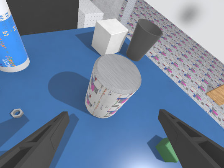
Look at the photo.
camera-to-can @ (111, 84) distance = 13 centimeters.
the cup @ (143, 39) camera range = 29 centimeters.
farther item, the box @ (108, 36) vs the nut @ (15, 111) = The box.
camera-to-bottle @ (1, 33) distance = 16 centimeters.
